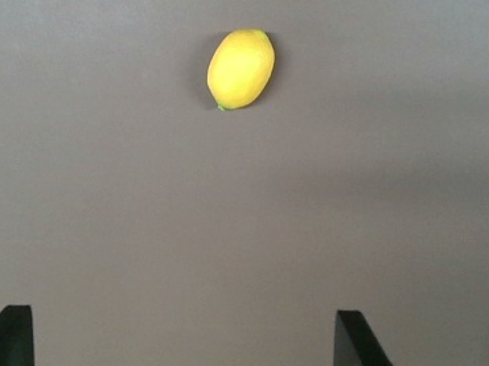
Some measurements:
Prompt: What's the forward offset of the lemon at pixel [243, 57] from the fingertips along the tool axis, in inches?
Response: 14.3

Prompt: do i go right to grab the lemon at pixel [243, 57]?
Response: Yes

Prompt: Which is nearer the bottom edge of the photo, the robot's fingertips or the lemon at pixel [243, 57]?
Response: The robot's fingertips

